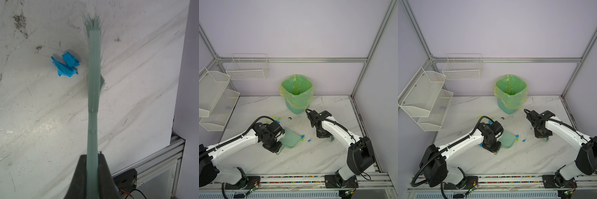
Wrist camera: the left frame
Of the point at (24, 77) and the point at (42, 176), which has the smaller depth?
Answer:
Closer: the point at (24, 77)
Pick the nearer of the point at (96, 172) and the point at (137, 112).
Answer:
That would be the point at (96, 172).
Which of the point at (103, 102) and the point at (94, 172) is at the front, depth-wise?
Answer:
The point at (94, 172) is nearer.
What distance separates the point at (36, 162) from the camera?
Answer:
Looks like 20.1 cm.
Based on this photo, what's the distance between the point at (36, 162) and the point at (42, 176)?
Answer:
I get 3.5 cm.
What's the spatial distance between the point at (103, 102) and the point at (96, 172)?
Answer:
It's about 16.1 cm.
